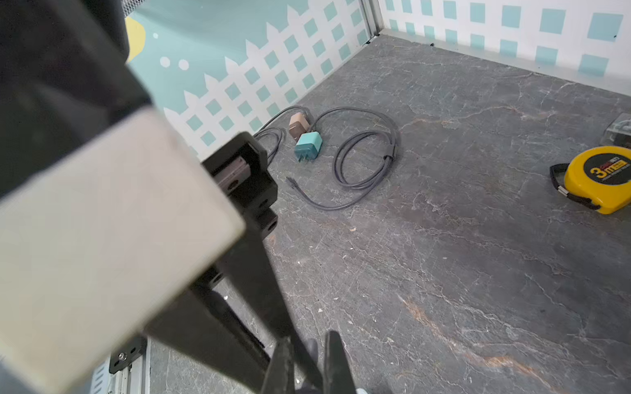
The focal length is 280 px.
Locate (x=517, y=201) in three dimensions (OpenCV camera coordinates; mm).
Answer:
(223, 5, 318)

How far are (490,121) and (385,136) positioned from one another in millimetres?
142

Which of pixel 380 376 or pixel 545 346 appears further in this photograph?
pixel 380 376

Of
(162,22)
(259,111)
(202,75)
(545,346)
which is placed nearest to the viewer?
(545,346)

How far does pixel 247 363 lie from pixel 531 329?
268 millimetres

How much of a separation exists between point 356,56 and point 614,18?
42.9 centimetres

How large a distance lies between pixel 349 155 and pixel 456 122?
166 mm

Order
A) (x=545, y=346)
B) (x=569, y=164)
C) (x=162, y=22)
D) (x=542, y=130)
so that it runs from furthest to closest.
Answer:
1. (x=162, y=22)
2. (x=542, y=130)
3. (x=569, y=164)
4. (x=545, y=346)

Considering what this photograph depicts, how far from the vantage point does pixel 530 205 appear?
310 millimetres

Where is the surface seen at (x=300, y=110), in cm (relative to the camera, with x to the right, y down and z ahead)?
(-3.6, -18.6, 64.5)

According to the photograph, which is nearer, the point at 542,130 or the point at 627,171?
the point at 627,171

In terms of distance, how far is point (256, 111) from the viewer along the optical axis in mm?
729

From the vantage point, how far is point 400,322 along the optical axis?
297 millimetres

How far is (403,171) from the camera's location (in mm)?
413

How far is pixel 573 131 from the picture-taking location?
33.7 centimetres

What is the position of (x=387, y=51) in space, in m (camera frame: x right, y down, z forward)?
(0.155, -0.294, 0.618)

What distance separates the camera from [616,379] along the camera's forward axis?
214 millimetres

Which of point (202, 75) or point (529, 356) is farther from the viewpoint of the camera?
point (202, 75)

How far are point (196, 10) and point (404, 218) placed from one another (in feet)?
1.853

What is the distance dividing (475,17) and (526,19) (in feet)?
0.291

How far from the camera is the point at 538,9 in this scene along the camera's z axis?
0.406 meters

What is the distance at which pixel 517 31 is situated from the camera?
44.8cm

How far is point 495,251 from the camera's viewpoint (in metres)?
0.299
